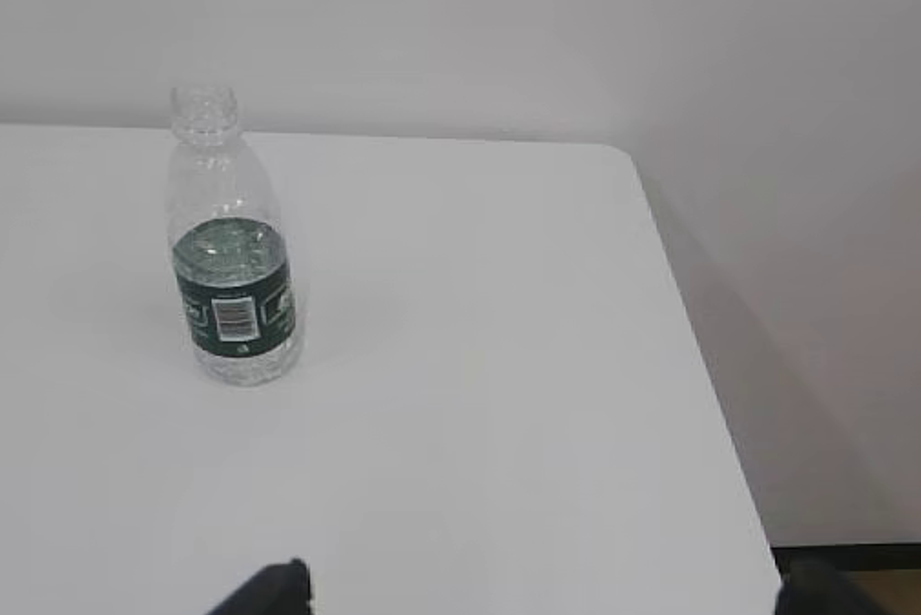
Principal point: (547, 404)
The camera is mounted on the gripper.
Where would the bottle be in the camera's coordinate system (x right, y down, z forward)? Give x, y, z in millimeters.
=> (-164, -76, 463)
